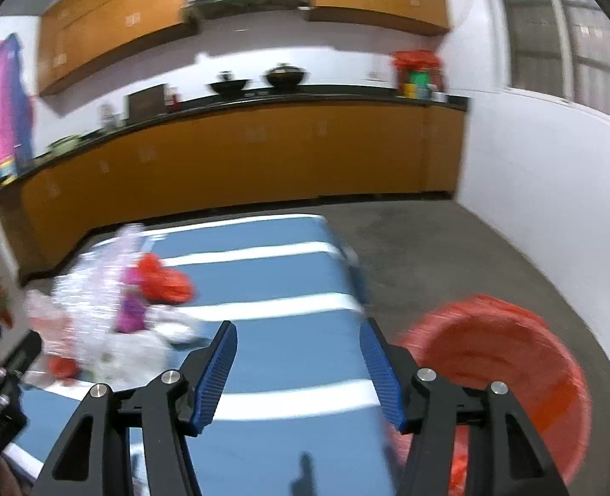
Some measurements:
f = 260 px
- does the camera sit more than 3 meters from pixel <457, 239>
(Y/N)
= N
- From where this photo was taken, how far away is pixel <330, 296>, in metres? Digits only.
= 0.33
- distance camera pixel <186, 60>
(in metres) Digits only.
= 1.57
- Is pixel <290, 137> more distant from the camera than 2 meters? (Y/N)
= N
